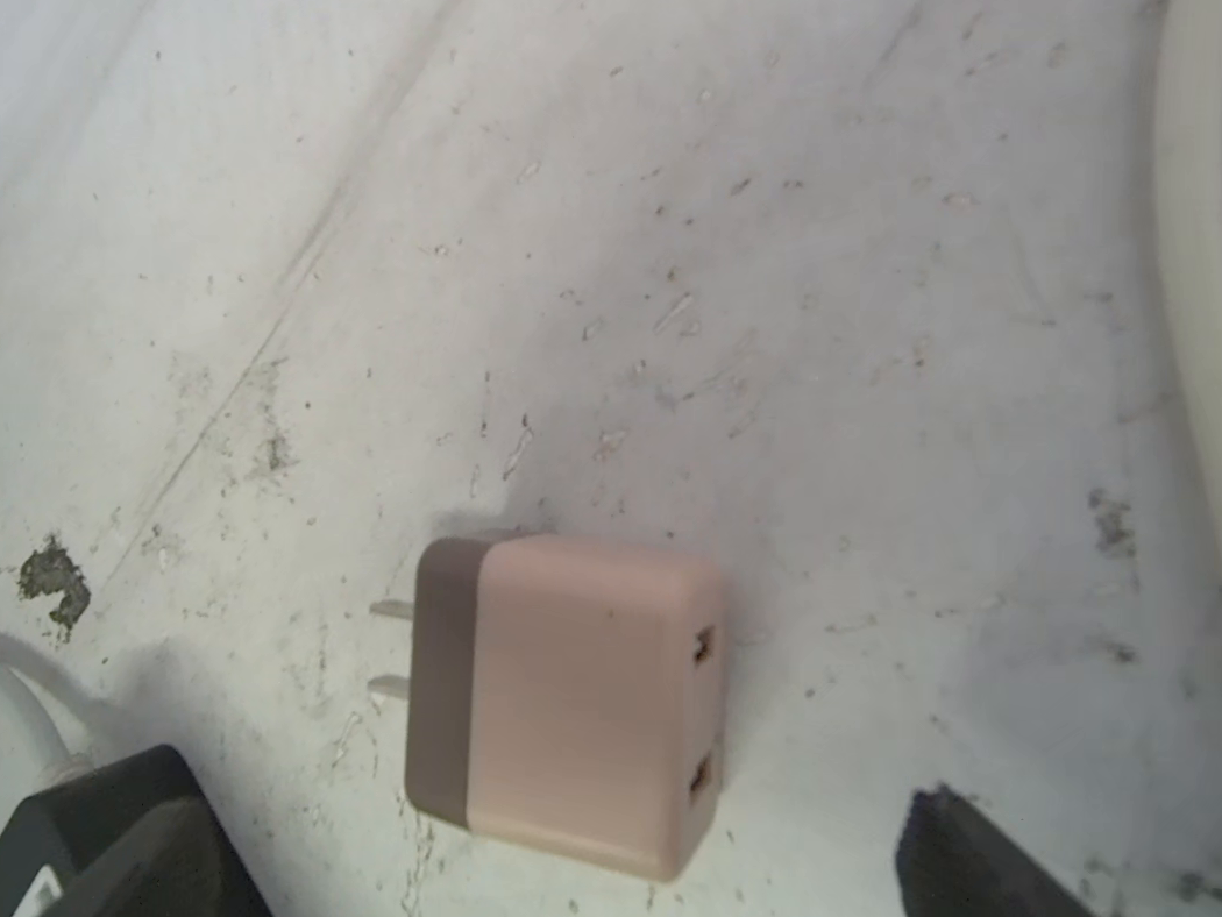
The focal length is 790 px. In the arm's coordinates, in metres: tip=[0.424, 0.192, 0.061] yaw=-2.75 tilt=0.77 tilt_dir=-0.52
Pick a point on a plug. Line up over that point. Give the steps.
Plug: at (566, 687)
Going straight down, the gripper lands at: (605, 787)
Offset right in the picture ≈ -0.005 m
Offset up in the picture ≈ 0.013 m
Picture right, in the arm's axes = (cos(yaw), sin(yaw)) = (cos(-2.75), sin(-2.75)) = (-0.924, -0.382)
Picture up, in the arm's axes = (-sin(yaw), cos(yaw)) = (0.382, -0.924)
Move = offset right × picture right + offset up × picture up = -0.005 × (-0.924, -0.382) + 0.013 × (0.382, -0.924) = (0.010, -0.010) m
Target = tip + move = (0.424, 0.192) + (0.010, -0.010) = (0.434, 0.182) m
Length of the move = √(0.010² + (-0.010)²) = 0.014 m
Already lined up (within 0.02 m)? 0.014 < 0.02, so yes
